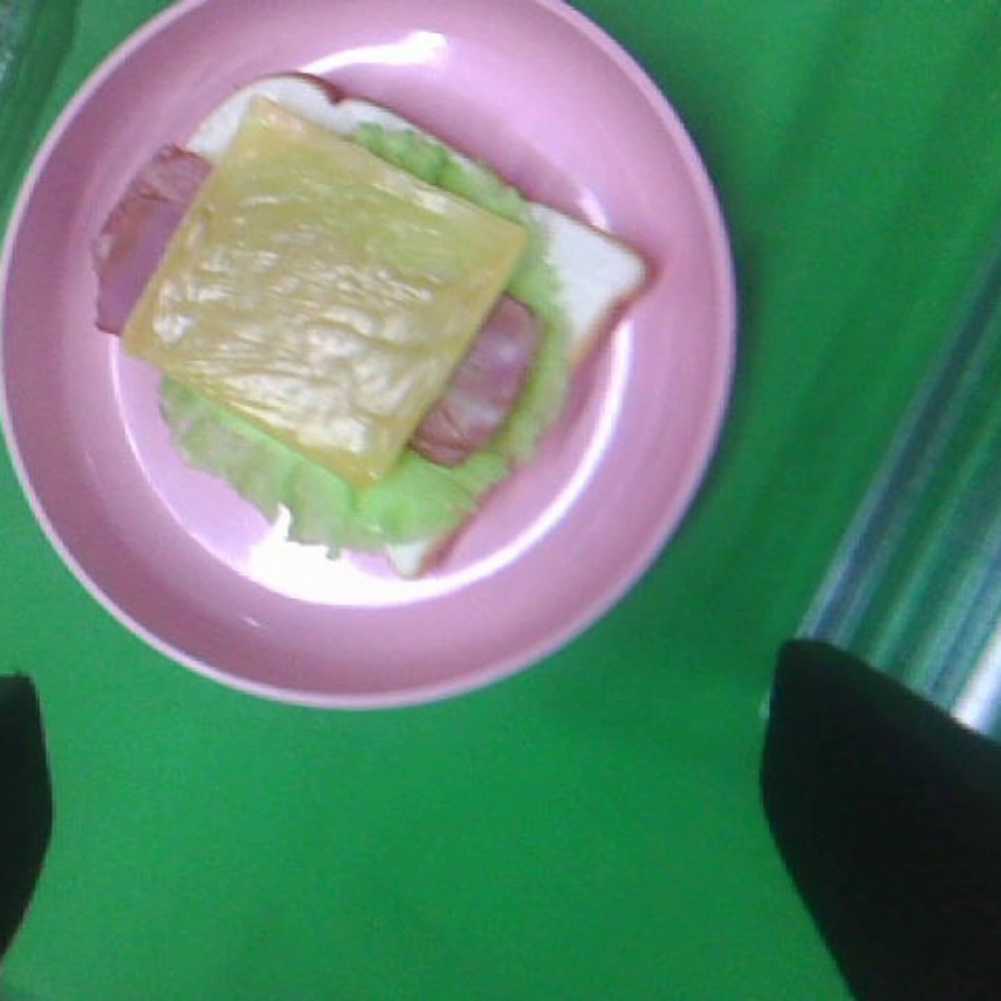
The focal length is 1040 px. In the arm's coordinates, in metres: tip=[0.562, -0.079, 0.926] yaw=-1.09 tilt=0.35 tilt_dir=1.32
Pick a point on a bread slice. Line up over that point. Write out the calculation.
Bread slice: at (601, 272)
Where the gripper would land: (540, 489)
Offset right in the image ~ 0.016 m
Offset up in the image ~ 0.061 m
Image right, in the arm's axes = (cos(yaw), sin(yaw)) = (cos(-1.09), sin(-1.09)) = (0.462, -0.887)
Image up, in the arm's axes = (-sin(yaw), cos(yaw)) = (0.887, 0.462)
Move = offset right * image right + offset up * image up = 0.016 * (0.462, -0.887) + 0.061 * (0.887, 0.462) = (0.061, 0.014) m
Target = tip + move = (0.562, -0.079) + (0.061, 0.014) = (0.623, -0.065) m
Distance to move = sqrt(0.061**2 + 0.014**2) = 0.063 m
Already lined up (within 0.02 m)? 0.063 >= 0.02, so no
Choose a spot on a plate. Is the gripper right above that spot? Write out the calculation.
Plate: at (518, 82)
Where the gripper would land: (540, 489)
Offset right in the image ~ -0.010 m
Offset up in the image ~ 0.113 m
Image right, in the arm's axes = (cos(yaw), sin(yaw)) = (cos(-1.09), sin(-1.09)) = (0.462, -0.887)
Image up, in the arm's axes = (-sin(yaw), cos(yaw)) = (0.887, 0.462)
Move = offset right * image right + offset up * image up = -0.010 * (0.462, -0.887) + 0.113 * (0.887, 0.462) = (0.096, 0.061) m
Target = tip + move = (0.562, -0.079) + (0.096, 0.061) = (0.658, -0.018) m
Distance to move = sqrt(0.096**2 + 0.061**2) = 0.114 m
Lined up (within 0.02 m)? 0.114 >= 0.02, so no
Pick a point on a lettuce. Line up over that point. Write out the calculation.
Lettuce: at (420, 499)
Where the gripper would land: (540, 489)
Offset right in the image ~ -0.030 m
Offset up in the image ~ 0.000 m
Image right, in the arm's axes = (cos(yaw), sin(yaw)) = (cos(-1.09), sin(-1.09)) = (0.462, -0.887)
Image up, in the arm's axes = (-sin(yaw), cos(yaw)) = (0.887, 0.462)
Move = offset right * image right + offset up * image up = -0.030 * (0.462, -0.887) + 0.000 * (0.887, 0.462) = (-0.014, 0.027) m
Target = tip + move = (0.562, -0.079) + (-0.014, 0.027) = (0.548, -0.052) m
Distance to move = sqrt((-0.014)**2 + 0.027**2) = 0.030 m
Already lined up (within 0.02 m)? 0.030 >= 0.02, so no
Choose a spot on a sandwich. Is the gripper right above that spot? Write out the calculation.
Sandwich: at (365, 322)
Where the gripper would land: (540, 489)
Offset right in the image ~ -0.045 m
Offset up in the image ~ 0.047 m
Image right, in the arm's axes = (cos(yaw), sin(yaw)) = (cos(-1.09), sin(-1.09)) = (0.462, -0.887)
Image up, in the arm's axes = (-sin(yaw), cos(yaw)) = (0.887, 0.462)
Move = offset right * image right + offset up * image up = -0.045 * (0.462, -0.887) + 0.047 * (0.887, 0.462) = (0.021, 0.062) m
Target = tip + move = (0.562, -0.079) + (0.021, 0.062) = (0.583, -0.017) m
Distance to move = sqrt(0.021**2 + 0.062**2) = 0.065 m
Lined up (within 0.02 m)? 0.065 >= 0.02, so no
